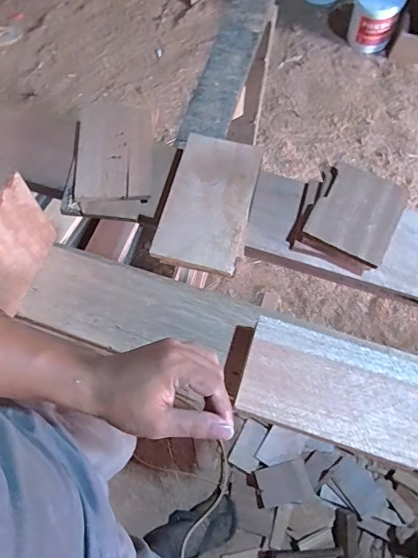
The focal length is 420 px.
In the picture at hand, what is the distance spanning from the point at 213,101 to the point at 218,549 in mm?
1112

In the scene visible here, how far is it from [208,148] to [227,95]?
0.174 meters

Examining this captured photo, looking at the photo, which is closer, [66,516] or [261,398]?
[66,516]

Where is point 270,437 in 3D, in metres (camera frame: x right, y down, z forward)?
(0.169, 0.440, 1.185)

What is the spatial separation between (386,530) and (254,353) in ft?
2.973

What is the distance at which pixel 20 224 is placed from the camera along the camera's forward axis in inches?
18.87

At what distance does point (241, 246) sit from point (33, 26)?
176.2 cm

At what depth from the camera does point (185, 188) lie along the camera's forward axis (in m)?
0.581

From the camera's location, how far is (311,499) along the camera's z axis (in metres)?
1.131

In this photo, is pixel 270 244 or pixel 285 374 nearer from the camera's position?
pixel 285 374

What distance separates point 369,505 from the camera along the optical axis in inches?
43.67

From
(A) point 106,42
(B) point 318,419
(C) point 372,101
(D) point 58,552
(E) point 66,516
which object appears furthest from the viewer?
(A) point 106,42

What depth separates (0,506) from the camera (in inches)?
10.19

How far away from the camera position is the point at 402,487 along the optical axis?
3.672 ft

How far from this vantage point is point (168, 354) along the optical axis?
370 millimetres

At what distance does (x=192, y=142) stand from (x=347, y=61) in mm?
1275

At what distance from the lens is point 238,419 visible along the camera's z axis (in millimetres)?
1222

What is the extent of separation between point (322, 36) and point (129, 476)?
1695 mm

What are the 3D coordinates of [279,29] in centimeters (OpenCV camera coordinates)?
(27.1, -96.5, 162.5)

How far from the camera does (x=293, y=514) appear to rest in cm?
112.9

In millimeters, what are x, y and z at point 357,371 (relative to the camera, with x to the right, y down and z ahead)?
(164, 103, 475)

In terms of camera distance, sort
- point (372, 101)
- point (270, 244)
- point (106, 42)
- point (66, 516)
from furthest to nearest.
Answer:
point (106, 42), point (372, 101), point (270, 244), point (66, 516)
